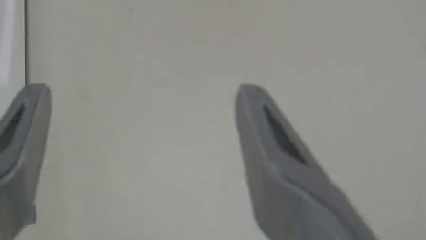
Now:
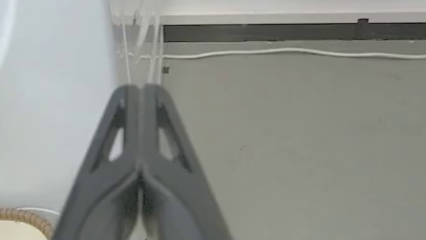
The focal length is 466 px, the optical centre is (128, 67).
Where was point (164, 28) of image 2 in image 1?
out of view
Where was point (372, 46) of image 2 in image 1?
out of view
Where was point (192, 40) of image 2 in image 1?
out of view
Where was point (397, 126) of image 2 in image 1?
out of view
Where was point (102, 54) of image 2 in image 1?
out of view
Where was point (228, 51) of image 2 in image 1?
out of view
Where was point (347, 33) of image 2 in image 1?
out of view
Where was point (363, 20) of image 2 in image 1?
out of view
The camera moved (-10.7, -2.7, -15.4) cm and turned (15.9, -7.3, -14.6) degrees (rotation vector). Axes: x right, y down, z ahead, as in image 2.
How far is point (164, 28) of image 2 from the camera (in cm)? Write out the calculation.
Match in image 1: out of view, so can't triangulate
Estimated depth ≈ 96.0 cm
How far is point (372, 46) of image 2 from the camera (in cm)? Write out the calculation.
Match in image 1: out of view, so can't triangulate
Estimated depth ≈ 90.8 cm
